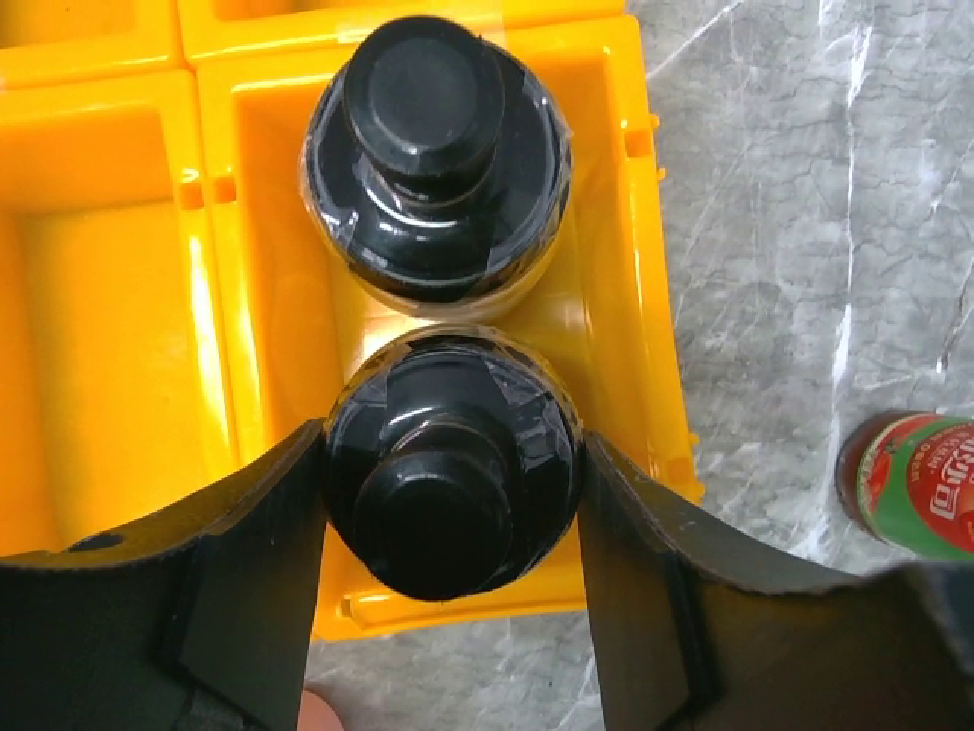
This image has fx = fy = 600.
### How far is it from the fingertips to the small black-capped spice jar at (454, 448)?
0.051 metres

